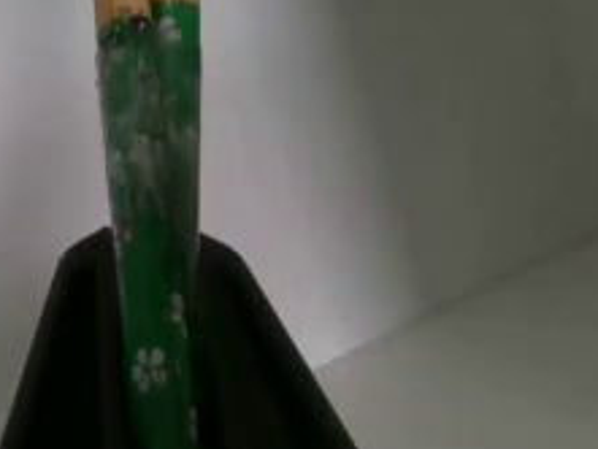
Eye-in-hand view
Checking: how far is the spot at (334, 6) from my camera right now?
Roughly 11 inches from the viewpoint.

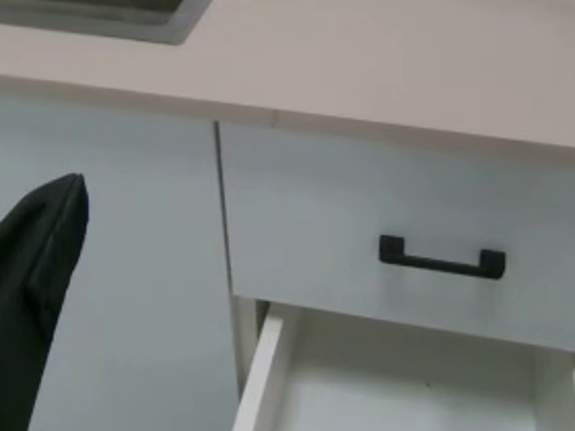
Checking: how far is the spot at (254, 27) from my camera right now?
Roughly 22 inches from the viewpoint.

